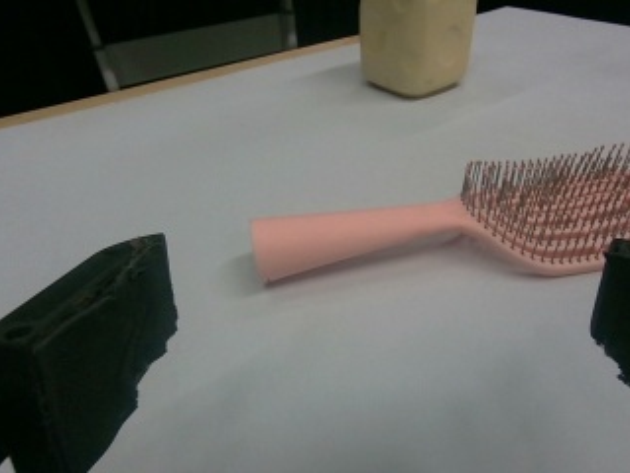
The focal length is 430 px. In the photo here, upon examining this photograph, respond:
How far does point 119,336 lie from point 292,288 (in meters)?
0.135

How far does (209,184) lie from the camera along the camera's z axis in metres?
0.288

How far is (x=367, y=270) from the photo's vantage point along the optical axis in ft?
0.690

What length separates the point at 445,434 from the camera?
0.144 m

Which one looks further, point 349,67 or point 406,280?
point 349,67

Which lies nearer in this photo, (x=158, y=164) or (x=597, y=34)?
(x=158, y=164)

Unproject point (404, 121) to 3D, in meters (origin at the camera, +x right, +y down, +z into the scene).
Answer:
(0.074, -0.094, 0.345)

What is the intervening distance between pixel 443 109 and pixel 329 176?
0.142 metres

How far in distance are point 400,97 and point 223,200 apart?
206mm

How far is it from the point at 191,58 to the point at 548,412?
1846 mm

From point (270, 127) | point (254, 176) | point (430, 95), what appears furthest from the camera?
point (430, 95)

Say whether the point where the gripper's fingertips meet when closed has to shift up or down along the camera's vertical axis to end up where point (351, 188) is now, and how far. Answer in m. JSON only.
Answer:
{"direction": "up", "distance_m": 0.038}

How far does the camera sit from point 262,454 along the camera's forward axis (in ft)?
0.475

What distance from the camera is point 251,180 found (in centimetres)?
28.7

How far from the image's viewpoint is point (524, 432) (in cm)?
14.1

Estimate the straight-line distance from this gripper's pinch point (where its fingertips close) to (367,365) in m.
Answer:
0.071

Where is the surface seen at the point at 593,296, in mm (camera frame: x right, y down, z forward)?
(127, 27, 185)

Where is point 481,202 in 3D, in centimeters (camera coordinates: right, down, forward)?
(8.6, -1.8, 21.5)

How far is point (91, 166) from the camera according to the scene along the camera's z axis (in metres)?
0.320

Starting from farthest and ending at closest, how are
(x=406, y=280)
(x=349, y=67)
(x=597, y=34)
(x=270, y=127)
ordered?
(x=597, y=34)
(x=349, y=67)
(x=270, y=127)
(x=406, y=280)

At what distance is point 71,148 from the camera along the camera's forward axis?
0.347 metres

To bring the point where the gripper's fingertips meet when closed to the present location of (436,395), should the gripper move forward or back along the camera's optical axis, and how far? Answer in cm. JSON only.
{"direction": "forward", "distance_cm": 4.3}

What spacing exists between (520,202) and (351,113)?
0.612ft

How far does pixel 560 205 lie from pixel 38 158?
0.361 metres

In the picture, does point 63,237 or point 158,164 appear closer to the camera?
point 63,237

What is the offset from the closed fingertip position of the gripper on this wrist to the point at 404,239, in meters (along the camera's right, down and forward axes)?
(0.026, -0.006, 0.090)

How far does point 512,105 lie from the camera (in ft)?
1.168
